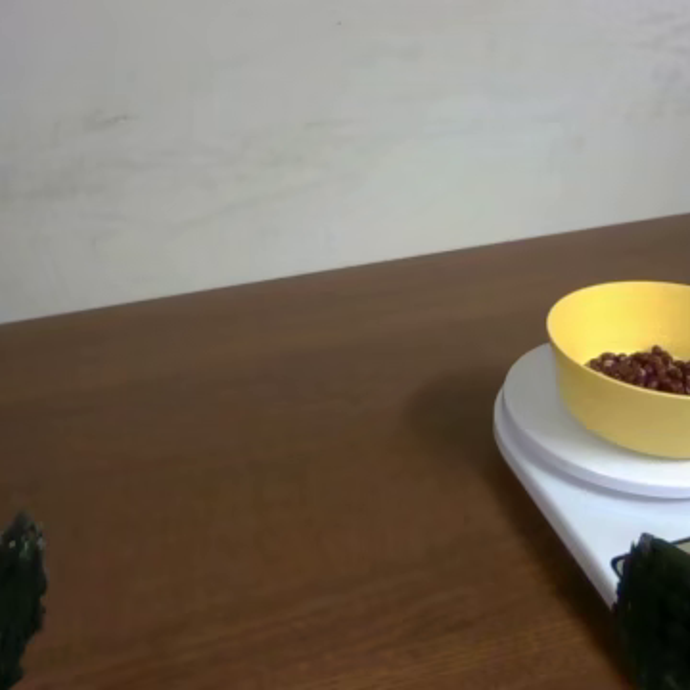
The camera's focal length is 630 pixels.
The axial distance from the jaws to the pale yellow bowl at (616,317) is 27cm.
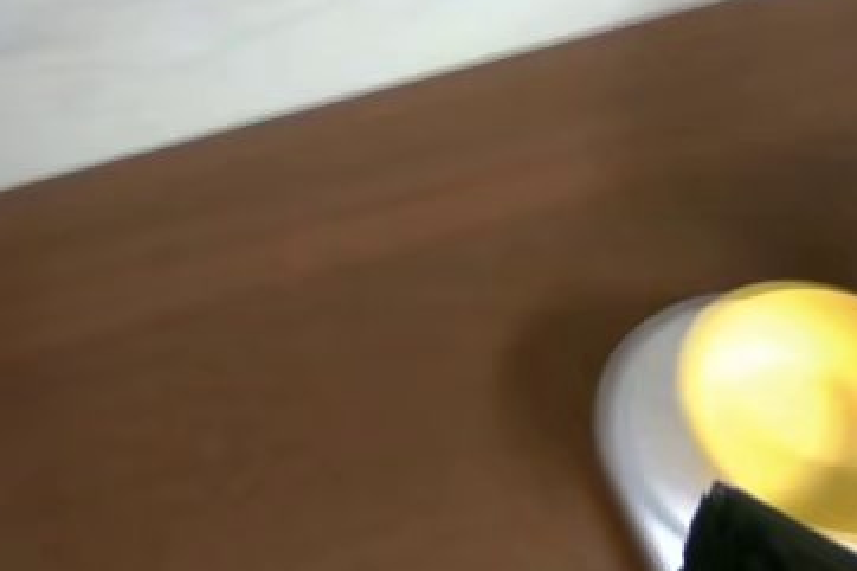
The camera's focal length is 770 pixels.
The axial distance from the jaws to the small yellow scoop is 23cm.
